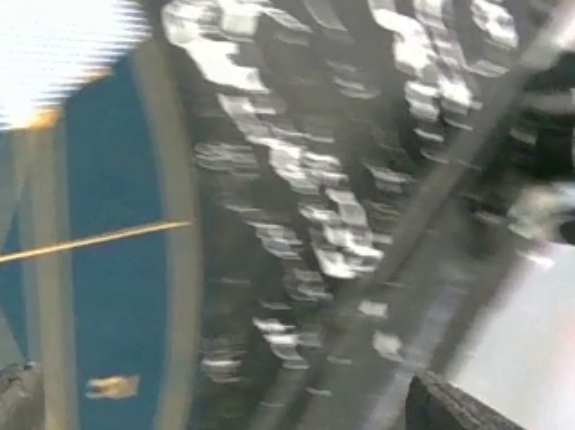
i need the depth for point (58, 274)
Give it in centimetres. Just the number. 35.2
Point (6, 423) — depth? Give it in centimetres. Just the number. 12.0
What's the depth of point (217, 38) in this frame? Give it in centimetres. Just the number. 42.1
